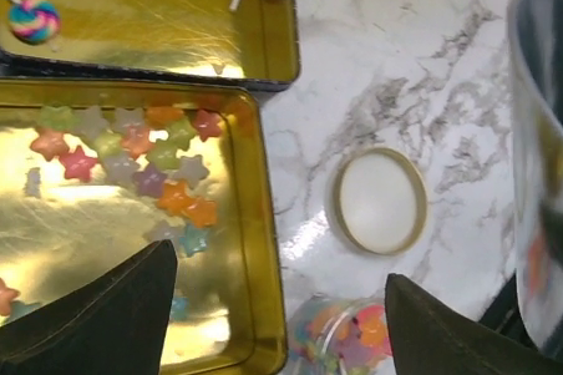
The gold tray near (x=51, y=243) is located 18 centimetres from the end effector's fingertips.
